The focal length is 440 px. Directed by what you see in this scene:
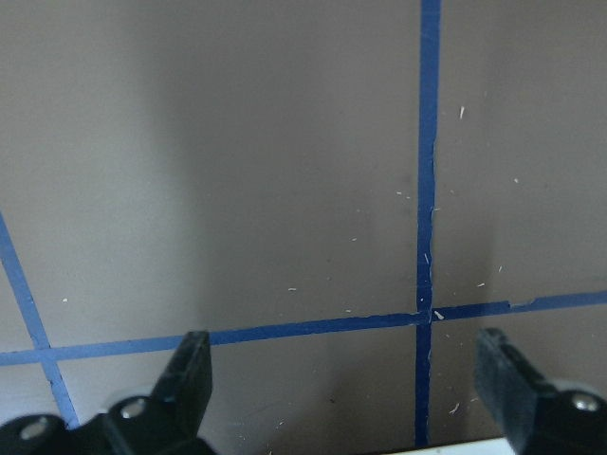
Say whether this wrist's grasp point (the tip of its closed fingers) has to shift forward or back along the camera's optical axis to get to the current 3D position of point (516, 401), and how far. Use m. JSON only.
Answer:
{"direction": "back", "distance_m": 0.045}

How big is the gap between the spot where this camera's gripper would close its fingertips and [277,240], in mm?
106

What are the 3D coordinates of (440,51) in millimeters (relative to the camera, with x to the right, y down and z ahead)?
(65, -88, 221)

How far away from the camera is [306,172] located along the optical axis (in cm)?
24.2

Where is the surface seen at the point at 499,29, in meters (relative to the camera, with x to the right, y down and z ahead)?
(0.093, -0.097, 0.219)

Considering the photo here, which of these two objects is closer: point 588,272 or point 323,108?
point 323,108

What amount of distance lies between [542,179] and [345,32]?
0.137 metres

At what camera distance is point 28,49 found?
21.3cm

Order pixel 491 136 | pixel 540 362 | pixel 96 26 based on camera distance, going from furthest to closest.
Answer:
pixel 540 362 → pixel 491 136 → pixel 96 26

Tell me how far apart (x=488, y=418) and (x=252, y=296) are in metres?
0.192

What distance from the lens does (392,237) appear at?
0.258 metres

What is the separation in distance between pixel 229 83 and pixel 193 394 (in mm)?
156

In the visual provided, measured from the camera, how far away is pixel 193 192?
0.243m

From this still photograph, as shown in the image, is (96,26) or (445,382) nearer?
(96,26)

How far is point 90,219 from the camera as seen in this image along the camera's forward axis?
0.806 ft

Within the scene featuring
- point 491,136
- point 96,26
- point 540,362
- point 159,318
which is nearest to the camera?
point 96,26

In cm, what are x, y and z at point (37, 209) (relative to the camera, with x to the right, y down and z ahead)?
(-15.0, -1.0, 24.2)

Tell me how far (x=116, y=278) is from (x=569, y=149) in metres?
0.267

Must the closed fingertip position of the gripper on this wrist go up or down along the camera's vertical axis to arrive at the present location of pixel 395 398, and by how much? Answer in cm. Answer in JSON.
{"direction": "down", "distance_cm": 7.9}

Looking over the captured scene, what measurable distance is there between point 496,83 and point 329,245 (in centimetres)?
12.3

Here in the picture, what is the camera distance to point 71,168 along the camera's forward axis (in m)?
0.235

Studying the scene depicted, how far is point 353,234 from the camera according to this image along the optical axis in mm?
257

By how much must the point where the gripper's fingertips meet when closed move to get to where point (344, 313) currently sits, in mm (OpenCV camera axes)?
(9, 15, 117)

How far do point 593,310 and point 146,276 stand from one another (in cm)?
28.0

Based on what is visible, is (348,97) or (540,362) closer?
(348,97)

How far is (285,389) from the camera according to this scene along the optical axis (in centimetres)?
29.6

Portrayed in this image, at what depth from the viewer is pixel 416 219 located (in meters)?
0.255
